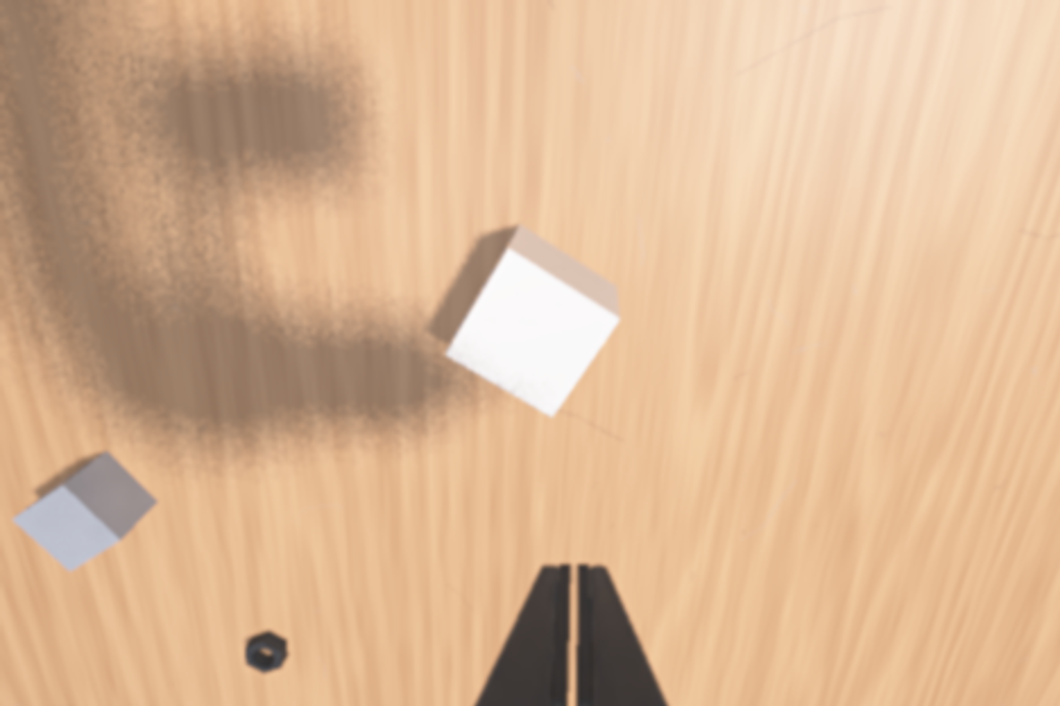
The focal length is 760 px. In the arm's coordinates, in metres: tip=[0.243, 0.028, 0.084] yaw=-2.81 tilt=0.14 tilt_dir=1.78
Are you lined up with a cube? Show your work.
Cube: pixel (535, 322)
Going straight down, the gripper lands at: (584, 336)
Error right in the picture ≈ -0.014 m
Error up in the picture ≈ 0.018 m
Picture right, in the arm's axes = (cos(yaw), sin(yaw)) = (cos(-2.81), sin(-2.81)) = (-0.946, -0.326)
Picture up, in the arm's axes = (-sin(yaw), cos(yaw)) = (0.326, -0.946)
Move = error right × picture right + error up × picture up = -0.014 × (-0.946, -0.326) + 0.018 × (0.326, -0.946) = (0.019, -0.012) m
New position = tip + move = (0.243, 0.028) + (0.019, -0.012) = (0.262, 0.016) m
Distance to move = √(0.019² + (-0.012)²) = 0.022 m
Lined up (within 0.02 m)? 0.022 ≥ 0.02, so no
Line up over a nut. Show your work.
Nut: pixel (261, 657)
Going straight down, the gripper lands at: (584, 336)
Error right in the picture ≈ -0.143 m
Error up in the picture ≈ -0.154 m
Picture right, in the arm's axes = (cos(yaw), sin(yaw)) = (cos(-2.81), sin(-2.81)) = (-0.946, -0.326)
Picture up, in the arm's axes = (-sin(yaw), cos(yaw)) = (0.326, -0.946)
Move = error right × picture right + error up × picture up = -0.143 × (-0.946, -0.326) + (-0.154) × (0.326, -0.946) = (0.085, 0.192) m
New position = tip + move = (0.243, 0.028) + (0.085, 0.192) = (0.328, 0.220) m
Distance to move = √(0.085² + 0.192²) = 0.210 m
Lined up before moving (within 0.02 m)? 0.210 ≥ 0.02, so no
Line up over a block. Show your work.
Block: pixel (87, 512)
Going straight down, the gripper lands at: (584, 336)
Error right in the picture ≈ -0.183 m
Error up in the picture ≈ -0.063 m
Picture right, in the arm's axes = (cos(yaw), sin(yaw)) = (cos(-2.81), sin(-2.81)) = (-0.946, -0.326)
Picture up, in the arm's axes = (-sin(yaw), cos(yaw)) = (0.326, -0.946)
Move = error right × picture right + error up × picture up = -0.183 × (-0.946, -0.326) + (-0.063) × (0.326, -0.946) = (0.153, 0.119) m
New position = tip + move = (0.243, 0.028) + (0.153, 0.119) = (0.396, 0.147) m
Distance to move = √(0.153² + 0.119²) = 0.194 m
Lined up before moving (within 0.02 m)? 0.194 ≥ 0.02, so no
